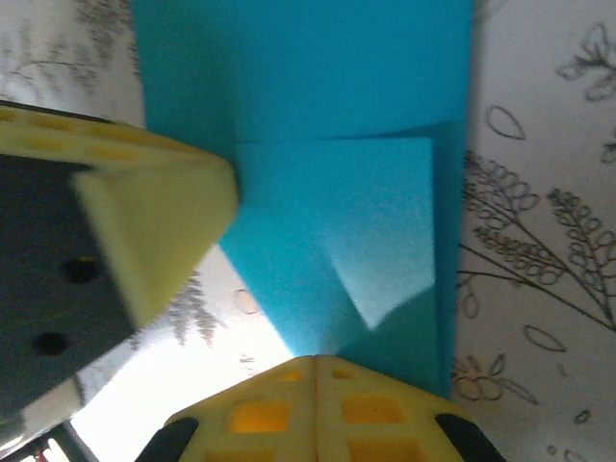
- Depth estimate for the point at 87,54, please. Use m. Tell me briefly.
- The distance between the lens and the point at 87,54 is 0.130 metres.
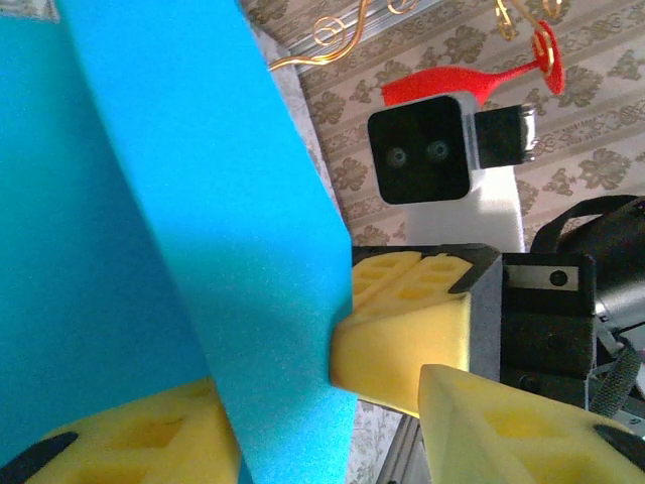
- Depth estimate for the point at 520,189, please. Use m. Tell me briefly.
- The distance between the lens and the point at 520,189 is 0.655 metres.
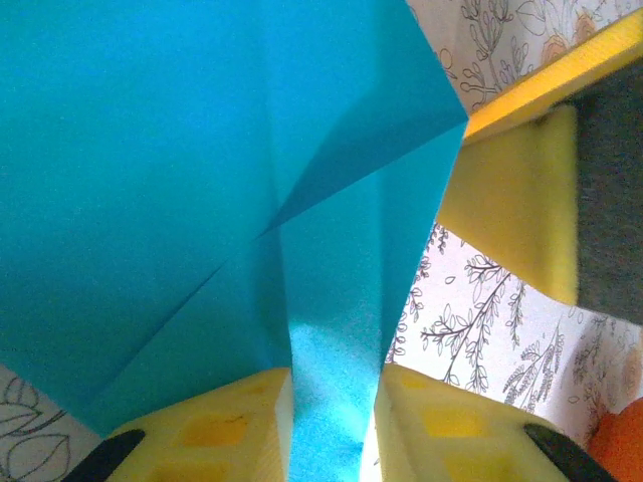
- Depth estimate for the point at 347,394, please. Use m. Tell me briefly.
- The distance between the lens and the point at 347,394 is 0.098 metres.
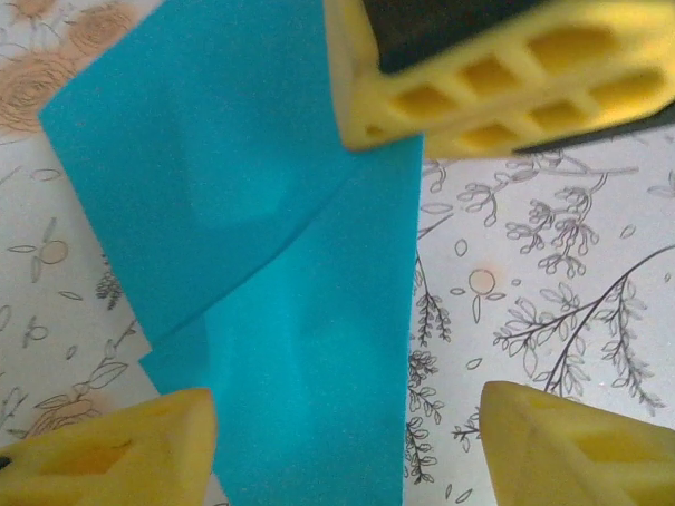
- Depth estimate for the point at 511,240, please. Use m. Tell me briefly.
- The distance between the lens and the point at 511,240 is 0.154 metres.
